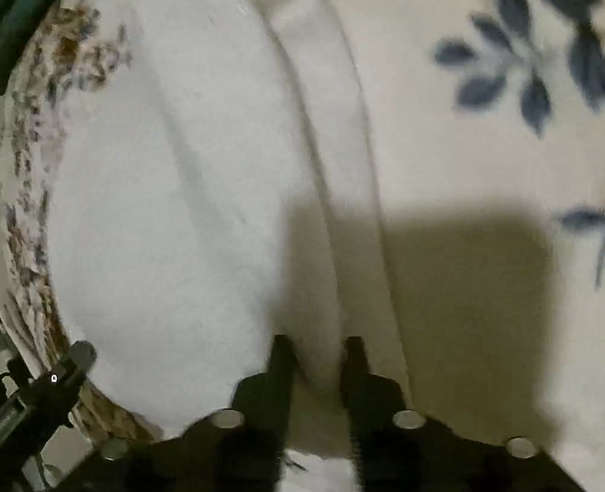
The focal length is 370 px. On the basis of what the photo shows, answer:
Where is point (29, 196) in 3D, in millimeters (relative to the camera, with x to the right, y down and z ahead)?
(-528, -98, 566)

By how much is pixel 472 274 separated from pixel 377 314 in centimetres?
4.1

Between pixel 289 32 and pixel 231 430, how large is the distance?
15.1 centimetres

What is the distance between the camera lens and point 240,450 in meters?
0.07

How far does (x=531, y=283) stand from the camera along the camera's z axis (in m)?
0.11

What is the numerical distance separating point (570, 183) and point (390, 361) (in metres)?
0.10

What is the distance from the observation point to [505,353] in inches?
4.73

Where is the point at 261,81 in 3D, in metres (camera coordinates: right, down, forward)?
(-0.017, -0.064, 0.133)

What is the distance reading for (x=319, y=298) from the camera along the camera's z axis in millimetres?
126

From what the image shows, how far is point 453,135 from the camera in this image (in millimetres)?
126

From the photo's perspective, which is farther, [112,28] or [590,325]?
[112,28]

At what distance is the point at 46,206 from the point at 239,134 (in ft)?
1.73

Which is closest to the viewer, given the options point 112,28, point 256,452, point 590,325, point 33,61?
point 256,452

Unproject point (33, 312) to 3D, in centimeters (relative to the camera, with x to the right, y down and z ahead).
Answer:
(-59.3, 14.1, 64.5)

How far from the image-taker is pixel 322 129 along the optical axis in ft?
0.48

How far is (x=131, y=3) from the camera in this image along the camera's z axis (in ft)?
0.96

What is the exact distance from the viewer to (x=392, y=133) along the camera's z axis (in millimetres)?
141

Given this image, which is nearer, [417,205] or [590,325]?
[590,325]

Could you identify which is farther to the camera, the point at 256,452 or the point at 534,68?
the point at 534,68

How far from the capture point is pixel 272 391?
89 millimetres

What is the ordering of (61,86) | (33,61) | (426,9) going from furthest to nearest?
1. (33,61)
2. (61,86)
3. (426,9)
